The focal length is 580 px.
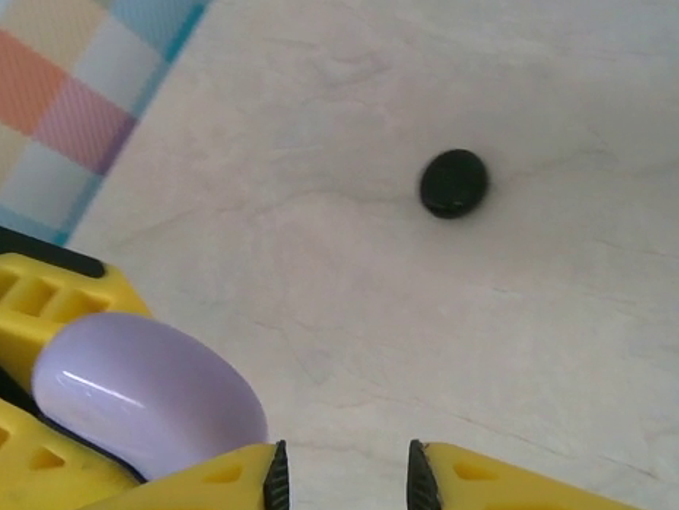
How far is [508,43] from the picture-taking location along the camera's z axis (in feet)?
1.381

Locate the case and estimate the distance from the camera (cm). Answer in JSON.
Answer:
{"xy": [148, 393], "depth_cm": 10.2}

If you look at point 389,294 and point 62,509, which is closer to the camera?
point 62,509

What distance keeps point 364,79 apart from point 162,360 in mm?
427

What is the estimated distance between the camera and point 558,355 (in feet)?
1.049

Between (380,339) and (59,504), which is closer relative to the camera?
(59,504)

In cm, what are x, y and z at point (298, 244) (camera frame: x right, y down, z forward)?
(-3.3, -0.8, 46.3)

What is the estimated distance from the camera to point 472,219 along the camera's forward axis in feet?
1.257

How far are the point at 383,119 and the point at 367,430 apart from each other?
0.242m

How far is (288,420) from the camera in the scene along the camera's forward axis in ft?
1.329

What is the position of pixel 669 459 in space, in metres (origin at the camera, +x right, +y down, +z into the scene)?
(0.158, 0.098, 0.273)

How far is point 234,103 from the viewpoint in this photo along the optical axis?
1.932ft

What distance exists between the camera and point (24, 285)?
0.455 ft

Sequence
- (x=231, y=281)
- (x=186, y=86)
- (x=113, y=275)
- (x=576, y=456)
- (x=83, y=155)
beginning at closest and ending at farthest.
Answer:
1. (x=113, y=275)
2. (x=576, y=456)
3. (x=231, y=281)
4. (x=186, y=86)
5. (x=83, y=155)

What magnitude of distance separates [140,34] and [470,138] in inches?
19.66

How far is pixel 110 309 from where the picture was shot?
0.136m

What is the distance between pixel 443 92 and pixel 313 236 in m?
0.149

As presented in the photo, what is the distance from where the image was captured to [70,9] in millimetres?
651
